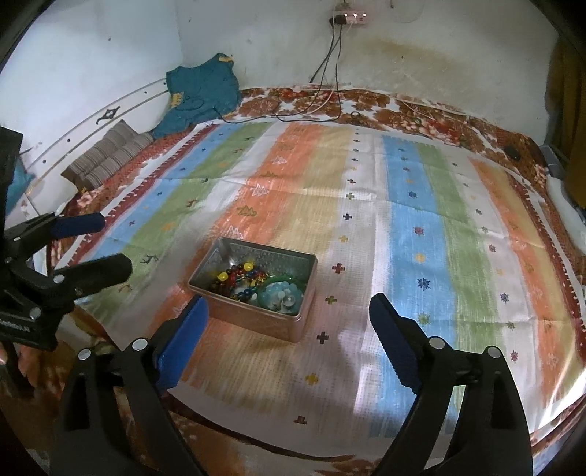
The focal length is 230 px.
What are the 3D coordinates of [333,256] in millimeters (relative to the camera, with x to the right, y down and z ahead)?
(65, 27, 354)

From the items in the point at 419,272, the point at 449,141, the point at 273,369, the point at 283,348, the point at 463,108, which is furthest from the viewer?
the point at 463,108

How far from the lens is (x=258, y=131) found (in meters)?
0.700

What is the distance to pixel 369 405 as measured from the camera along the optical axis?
0.616 feet

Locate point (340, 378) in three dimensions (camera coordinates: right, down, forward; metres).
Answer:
(0.054, 0.157, 0.215)

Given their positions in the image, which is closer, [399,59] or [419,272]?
[419,272]

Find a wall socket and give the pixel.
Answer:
(348, 16)

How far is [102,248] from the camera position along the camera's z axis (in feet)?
1.234

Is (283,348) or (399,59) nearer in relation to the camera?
(283,348)

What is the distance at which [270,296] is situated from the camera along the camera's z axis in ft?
1.008

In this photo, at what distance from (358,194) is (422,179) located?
0.204 m

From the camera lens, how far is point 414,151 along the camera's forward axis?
0.592 m

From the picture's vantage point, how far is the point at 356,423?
17.4 cm

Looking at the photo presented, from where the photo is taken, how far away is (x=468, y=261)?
0.322m

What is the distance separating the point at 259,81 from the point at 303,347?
4.067ft

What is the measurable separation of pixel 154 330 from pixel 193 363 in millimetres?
80

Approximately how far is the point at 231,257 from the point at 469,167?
29.46 inches

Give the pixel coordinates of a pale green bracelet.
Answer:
[281,293]

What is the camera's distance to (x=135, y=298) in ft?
0.954
